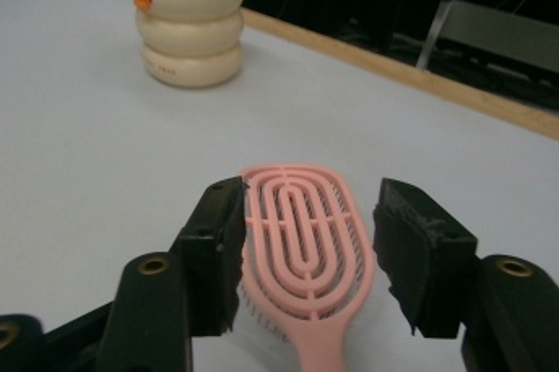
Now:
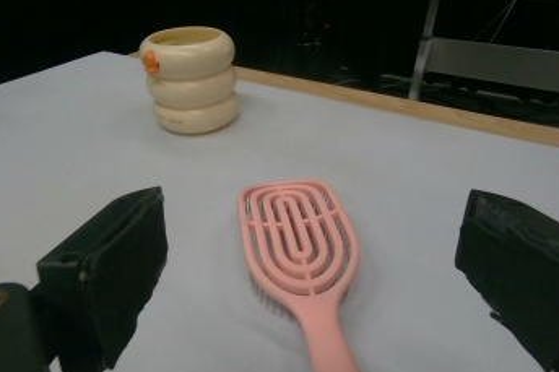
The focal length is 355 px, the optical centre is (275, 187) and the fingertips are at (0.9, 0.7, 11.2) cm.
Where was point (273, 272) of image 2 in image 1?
[270, 284]
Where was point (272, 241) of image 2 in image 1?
[271, 244]
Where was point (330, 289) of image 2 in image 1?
[336, 315]
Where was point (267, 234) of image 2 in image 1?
[266, 235]
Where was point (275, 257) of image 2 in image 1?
[273, 266]
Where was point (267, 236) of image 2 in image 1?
[266, 237]
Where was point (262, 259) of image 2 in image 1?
[258, 266]
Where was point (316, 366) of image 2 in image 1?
out of view
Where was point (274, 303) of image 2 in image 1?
[267, 321]
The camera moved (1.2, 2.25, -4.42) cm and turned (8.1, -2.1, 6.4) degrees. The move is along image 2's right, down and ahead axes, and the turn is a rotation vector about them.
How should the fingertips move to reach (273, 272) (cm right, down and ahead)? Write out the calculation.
In image 1: (270, 284)
Lens distortion: small
With the camera's turn undone = (270, 284) rotated by (-8.1, 2.1, -6.4) degrees = (297, 340)
Parallax in y = 340 - 272 = 68 px
Pixels from centre = 340 - 187 = 153 px
Depth = (focal length * move down - pixels from centre * move ahead) / parallax = (355 * 2.25 - 153 * (-4.42)) / 68 = (798.75 - (-676.26)) / 68 = 1475.01 / 68 = 21.7 cm
Right of the camera = (x - centre x) * depth / focal length = (273 - 275) * 21.7 / 355 = -0.1 cm
Down from the camera = (y - centre y) * depth / focal length = (272 - 187) * 21.7 / 355 = 5.2 cm
Offset = (right, down, depth) - fingertips = (-0.1, 5.2, 21.7) - (0.9, 0.7, 11.2) = (-1.0, 4.5, 10.5) cm
Between the fingers? no
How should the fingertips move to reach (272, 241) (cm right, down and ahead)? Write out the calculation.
In image 1: (271, 244)
Lens distortion: small
With the camera's turn undone = (271, 244) rotated by (-8.1, 2.1, -6.4) degrees = (294, 296)
Parallax in y = 296 - 241 = 55 px
Pixels from centre = 296 - 187 = 109 px
Depth = (focal length * move down - pixels from centre * move ahead) / parallax = (355 * 2.25 - 109 * (-4.42)) / 55 = (798.75 - (-481.78)) / 55 = 1280.53 / 55 = 23.3 cm
Right of the camera = (x - centre x) * depth / focal length = (272 - 275) * 23.3 / 355 = -0.2 cm
Down from the camera = (y - centre y) * depth / focal length = (241 - 187) * 23.3 / 355 = 3.5 cm
Offset = (right, down, depth) - fingertips = (-0.2, 3.5, 23.3) - (0.9, 0.7, 11.2) = (-1.1, 2.8, 12.1) cm
Between the fingers? no
